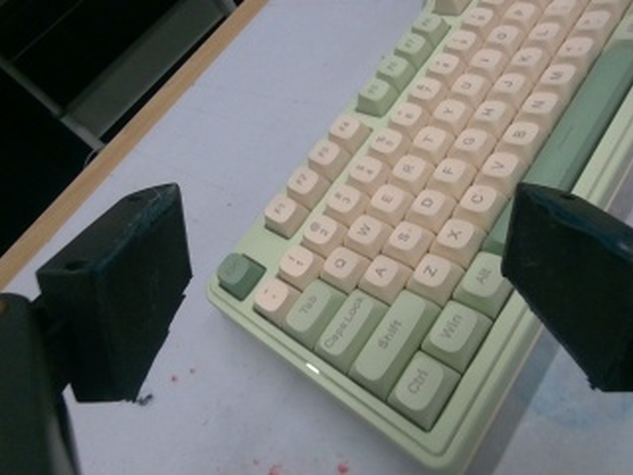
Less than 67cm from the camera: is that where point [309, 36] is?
Yes
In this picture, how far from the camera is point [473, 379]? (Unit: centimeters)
14.9cm
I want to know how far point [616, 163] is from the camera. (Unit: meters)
0.171m
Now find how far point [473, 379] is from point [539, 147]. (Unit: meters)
0.105m
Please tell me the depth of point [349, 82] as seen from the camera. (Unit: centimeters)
31.7cm
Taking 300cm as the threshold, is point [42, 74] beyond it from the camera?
No
